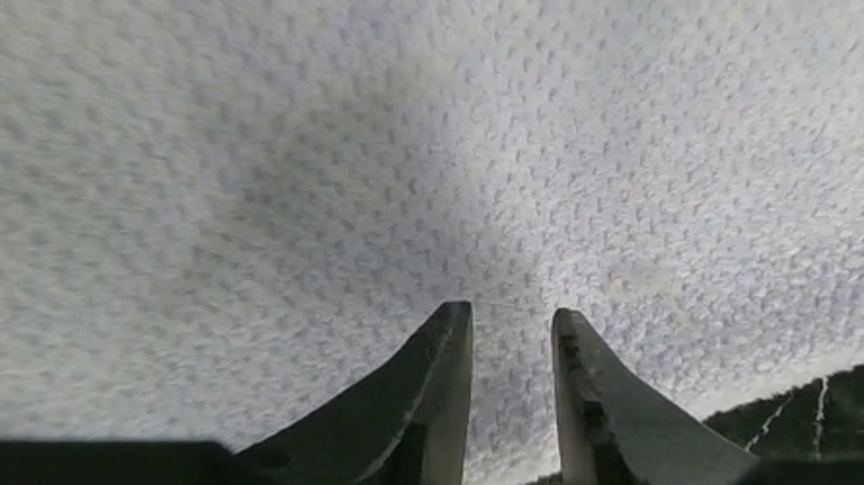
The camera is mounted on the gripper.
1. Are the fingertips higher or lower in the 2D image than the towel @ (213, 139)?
Lower
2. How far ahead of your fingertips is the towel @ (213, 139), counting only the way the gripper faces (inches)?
About 0.7 inches
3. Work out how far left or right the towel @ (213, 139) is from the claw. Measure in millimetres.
53 millimetres to the left
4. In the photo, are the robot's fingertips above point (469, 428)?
Yes
